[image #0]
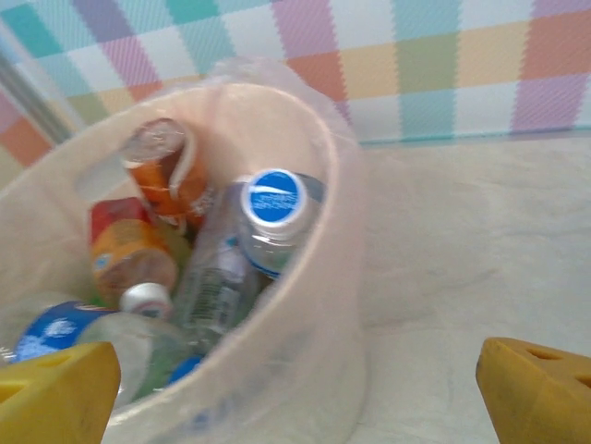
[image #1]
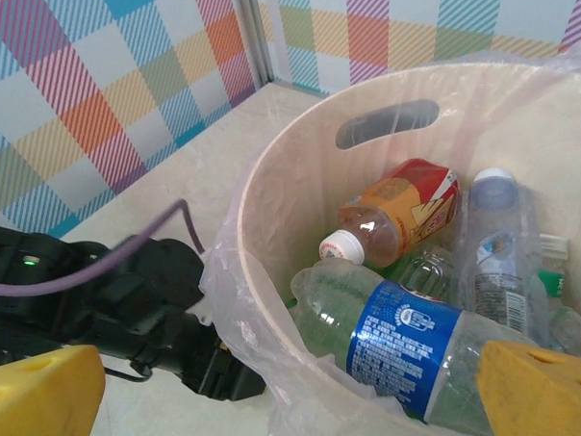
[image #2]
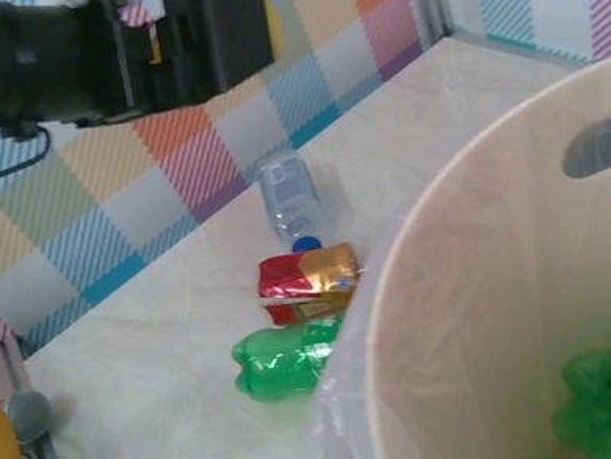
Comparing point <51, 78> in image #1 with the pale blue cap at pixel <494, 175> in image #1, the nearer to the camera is the pale blue cap at pixel <494, 175> in image #1.
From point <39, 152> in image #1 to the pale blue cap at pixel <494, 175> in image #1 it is 702 millimetres.
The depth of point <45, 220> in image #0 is 291 millimetres.
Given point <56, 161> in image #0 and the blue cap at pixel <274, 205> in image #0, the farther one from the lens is point <56, 161> in image #0.
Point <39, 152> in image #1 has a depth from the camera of 652 millimetres.
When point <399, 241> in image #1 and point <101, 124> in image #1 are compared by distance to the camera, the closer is point <399, 241> in image #1.
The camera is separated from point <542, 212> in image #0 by 474 millimetres.
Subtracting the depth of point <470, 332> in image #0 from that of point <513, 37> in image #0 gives 98 millimetres.
